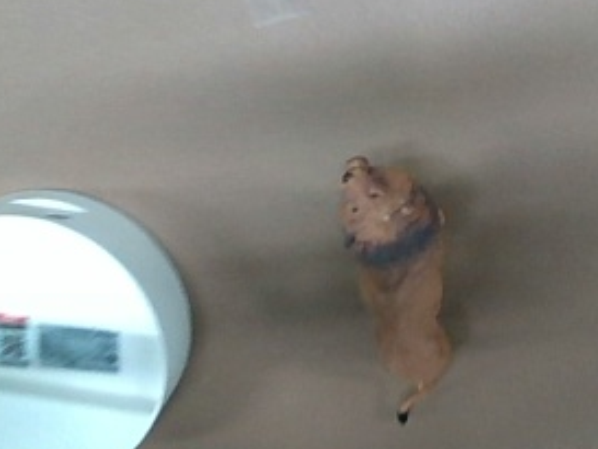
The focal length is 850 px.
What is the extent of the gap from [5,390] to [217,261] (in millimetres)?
100

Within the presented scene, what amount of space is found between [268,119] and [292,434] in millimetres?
142

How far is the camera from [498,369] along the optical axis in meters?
0.36

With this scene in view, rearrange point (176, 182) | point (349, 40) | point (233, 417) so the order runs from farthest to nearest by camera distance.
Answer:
point (233, 417)
point (176, 182)
point (349, 40)

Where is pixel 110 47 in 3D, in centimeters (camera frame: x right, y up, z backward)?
(-7.5, 7.1, -34.0)

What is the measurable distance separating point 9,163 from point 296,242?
0.406 feet

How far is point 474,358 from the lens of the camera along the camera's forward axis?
360 millimetres

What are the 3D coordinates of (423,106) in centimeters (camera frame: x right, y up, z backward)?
(4.9, 4.7, -33.0)

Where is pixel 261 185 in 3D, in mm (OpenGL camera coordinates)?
(-15, 16, -349)

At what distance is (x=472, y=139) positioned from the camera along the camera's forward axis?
1.087 ft

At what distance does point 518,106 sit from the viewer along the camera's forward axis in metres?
0.33

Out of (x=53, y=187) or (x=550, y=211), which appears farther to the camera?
(x=53, y=187)

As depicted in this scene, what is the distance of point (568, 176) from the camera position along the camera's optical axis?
33.0cm

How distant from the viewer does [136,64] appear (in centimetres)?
34.0

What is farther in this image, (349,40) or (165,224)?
(165,224)

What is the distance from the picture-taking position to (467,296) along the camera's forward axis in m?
0.35

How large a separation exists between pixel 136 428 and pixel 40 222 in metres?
0.09

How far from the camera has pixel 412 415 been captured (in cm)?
37.3

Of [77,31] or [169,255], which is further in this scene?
[169,255]

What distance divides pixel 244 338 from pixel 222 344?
0.01m

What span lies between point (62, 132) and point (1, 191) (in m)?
0.04

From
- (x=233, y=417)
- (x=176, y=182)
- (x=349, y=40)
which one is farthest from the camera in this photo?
(x=233, y=417)

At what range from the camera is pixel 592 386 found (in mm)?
357
